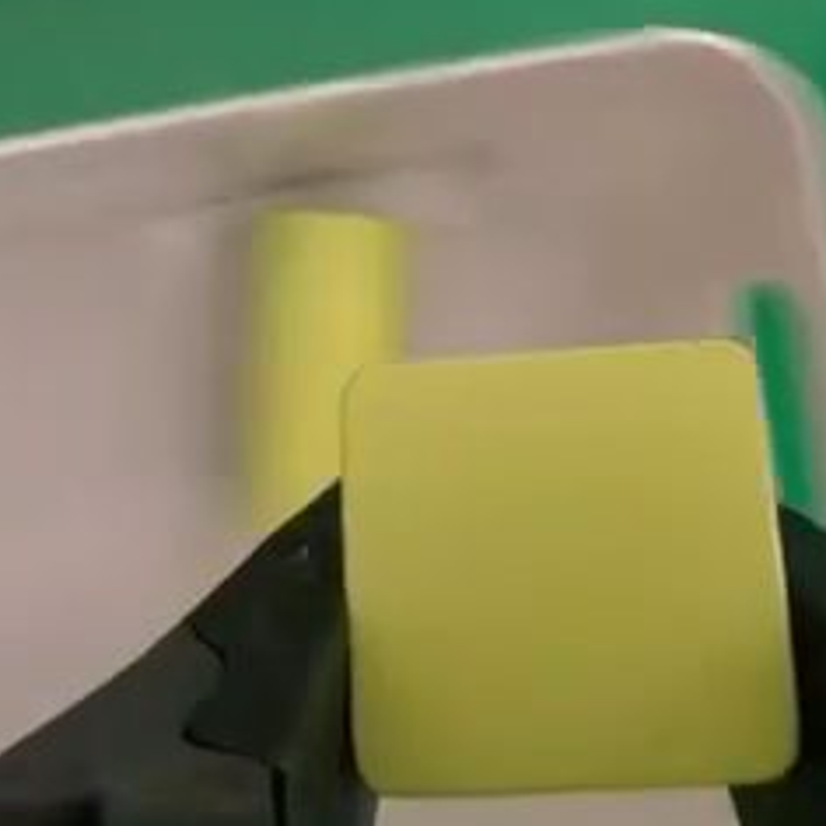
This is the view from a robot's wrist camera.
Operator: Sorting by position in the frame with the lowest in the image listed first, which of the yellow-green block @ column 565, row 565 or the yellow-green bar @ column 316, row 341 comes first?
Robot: the yellow-green block
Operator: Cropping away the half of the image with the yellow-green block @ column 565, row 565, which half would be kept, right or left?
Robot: left
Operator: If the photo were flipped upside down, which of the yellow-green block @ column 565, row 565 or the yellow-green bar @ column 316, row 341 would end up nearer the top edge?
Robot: the yellow-green block
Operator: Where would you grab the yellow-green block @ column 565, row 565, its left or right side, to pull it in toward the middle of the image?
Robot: left
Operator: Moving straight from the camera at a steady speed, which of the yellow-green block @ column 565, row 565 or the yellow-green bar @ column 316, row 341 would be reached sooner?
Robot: the yellow-green block
